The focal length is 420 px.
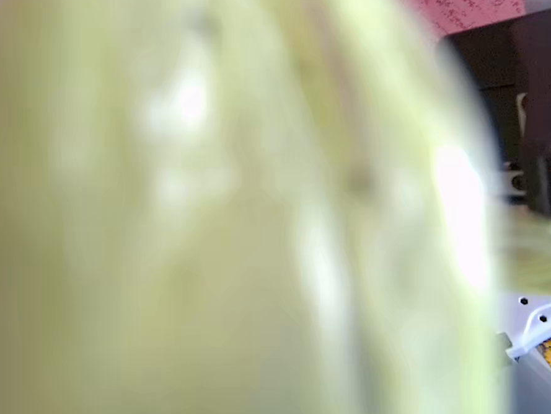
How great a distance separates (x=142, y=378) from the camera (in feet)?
0.29

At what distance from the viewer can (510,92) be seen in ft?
0.50

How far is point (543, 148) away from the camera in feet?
0.30

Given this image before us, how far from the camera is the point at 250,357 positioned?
0.10 m

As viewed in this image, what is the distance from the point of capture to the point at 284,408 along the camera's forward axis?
0.312 ft

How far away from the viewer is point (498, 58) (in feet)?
0.50

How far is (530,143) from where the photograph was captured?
9.5 centimetres

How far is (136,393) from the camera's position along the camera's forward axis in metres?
0.08
